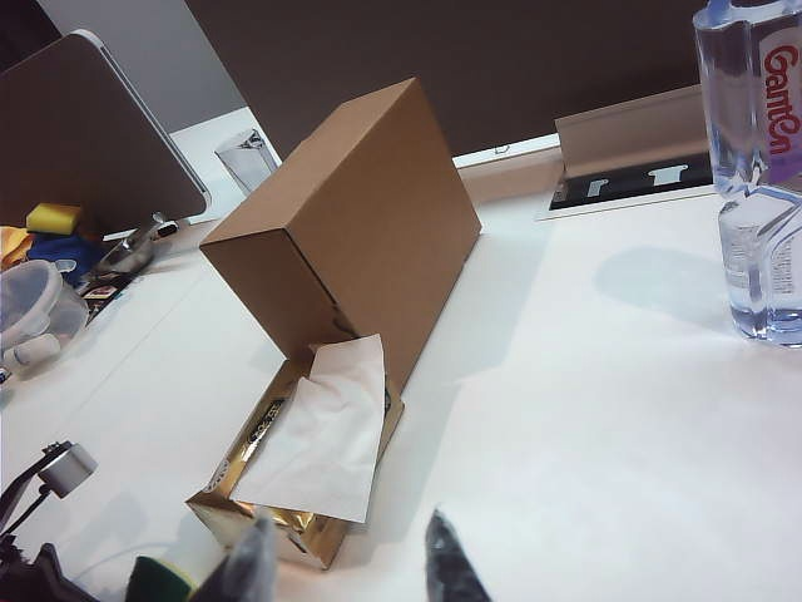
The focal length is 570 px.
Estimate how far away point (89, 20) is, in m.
1.607
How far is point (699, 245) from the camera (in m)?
0.457
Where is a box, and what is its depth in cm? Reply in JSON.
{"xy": [352, 240], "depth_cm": 42.0}
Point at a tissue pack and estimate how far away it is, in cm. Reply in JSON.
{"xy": [302, 465], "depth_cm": 36.7}
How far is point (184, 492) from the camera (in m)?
0.485
